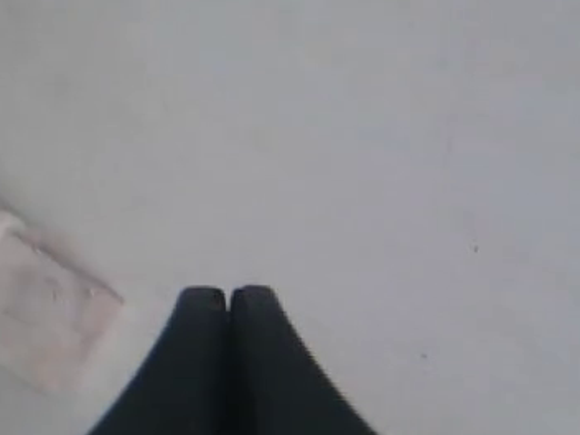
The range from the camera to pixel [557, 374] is 0.302 m.
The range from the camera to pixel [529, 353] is 0.304 m.
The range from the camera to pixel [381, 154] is 0.316 m.
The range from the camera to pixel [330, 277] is 0.311 m.
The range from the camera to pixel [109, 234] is 0.318 m.
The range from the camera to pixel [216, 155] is 0.319 m.
